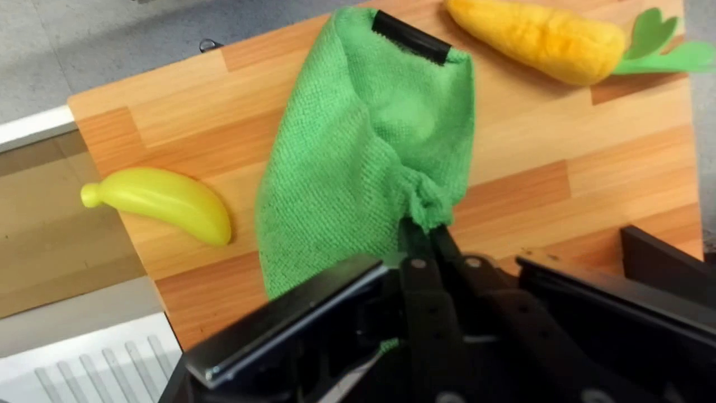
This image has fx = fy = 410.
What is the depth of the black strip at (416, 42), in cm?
23.4
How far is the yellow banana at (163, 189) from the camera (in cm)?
26.2
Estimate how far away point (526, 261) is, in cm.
12.7
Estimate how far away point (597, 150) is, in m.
0.282
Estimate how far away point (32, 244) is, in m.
0.389
